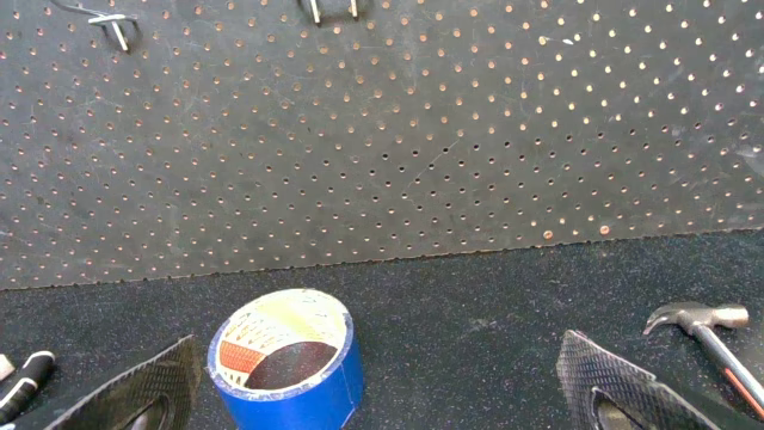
Query: Across and up/down, how far is the blue tape roll located at x=288, y=360 from where the TCP is pointing?
Result: 2.8 in to the left, 6.1 in down
Query: How much does the wrist need to advance for the fingertips to be even with the hammer located at x=704, y=329?
Result: 4.7 in
Query: what depth is the blue tape roll located at x=288, y=360 at
Result: 11.4 in
Query: how far is the hammer located at x=704, y=329 off the gripper centerline, left or right?
Result: 8.3 in to the right
